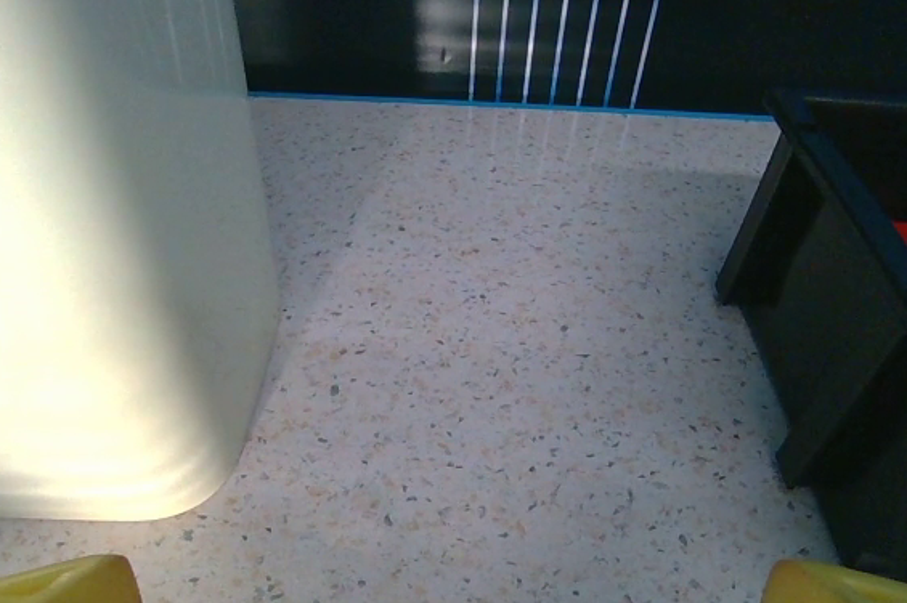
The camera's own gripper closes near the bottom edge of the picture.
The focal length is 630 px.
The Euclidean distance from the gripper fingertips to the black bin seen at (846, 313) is 6.2 in.
